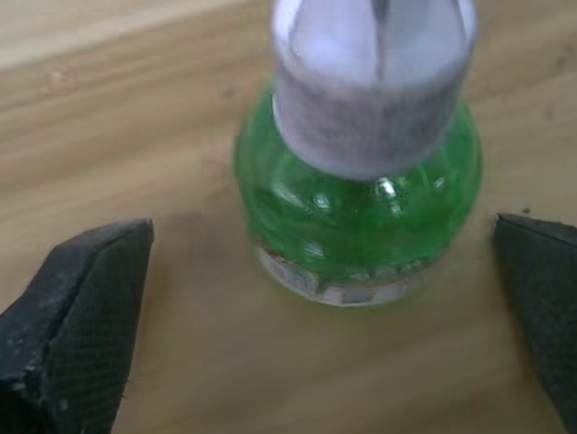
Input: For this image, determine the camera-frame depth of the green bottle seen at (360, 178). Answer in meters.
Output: 0.07 m.
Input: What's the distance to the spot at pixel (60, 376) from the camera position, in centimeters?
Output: 6 cm.
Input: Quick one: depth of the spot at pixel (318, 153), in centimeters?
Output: 7 cm.
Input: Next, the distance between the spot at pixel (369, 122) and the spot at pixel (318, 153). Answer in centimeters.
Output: 1 cm.
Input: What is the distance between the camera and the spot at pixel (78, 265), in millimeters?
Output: 72 mm.
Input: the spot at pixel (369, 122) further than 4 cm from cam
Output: Yes.
